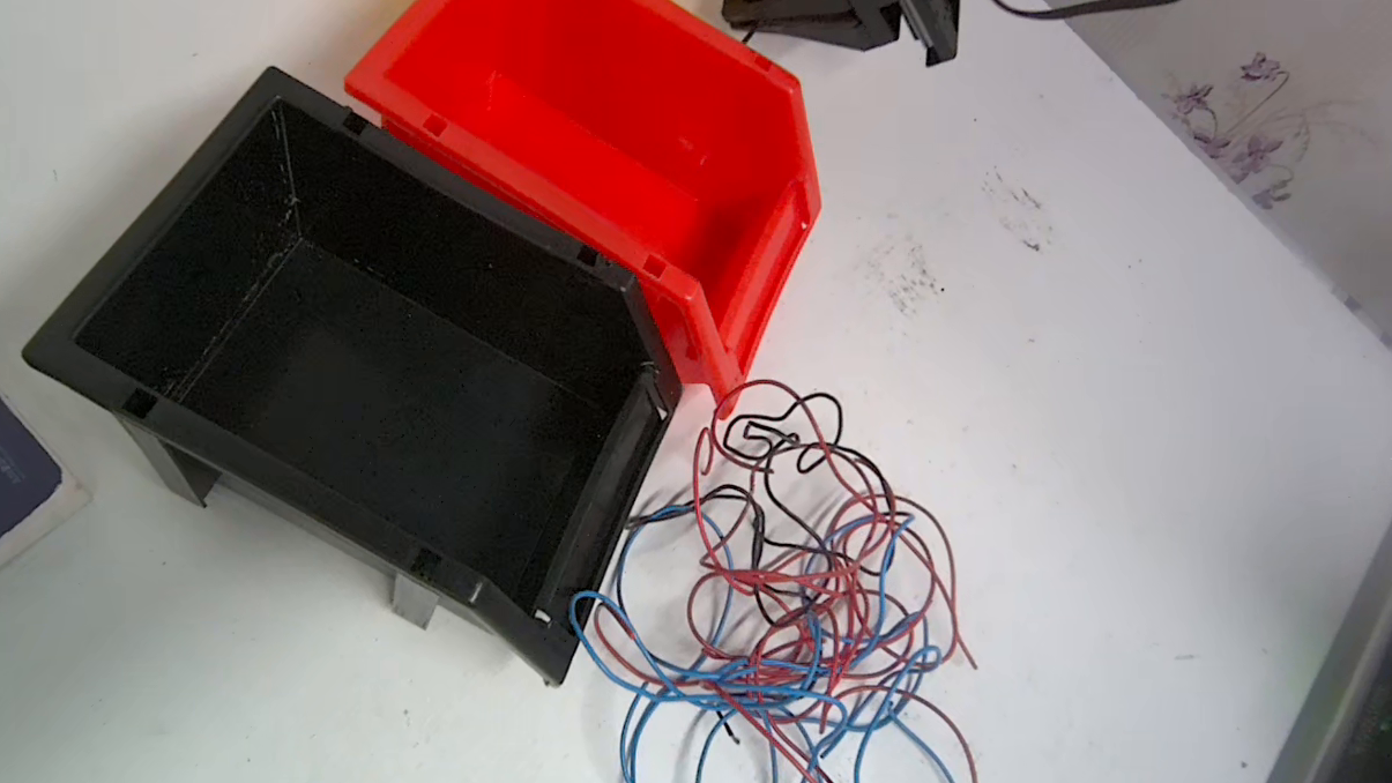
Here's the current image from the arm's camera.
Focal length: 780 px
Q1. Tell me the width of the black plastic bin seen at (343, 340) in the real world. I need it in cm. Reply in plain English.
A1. It's about 12 centimeters across.

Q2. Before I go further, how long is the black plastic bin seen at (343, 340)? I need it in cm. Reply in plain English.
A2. Roughly 18 centimeters.

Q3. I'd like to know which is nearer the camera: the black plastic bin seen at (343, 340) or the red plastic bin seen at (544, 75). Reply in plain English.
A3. The black plastic bin is closer.

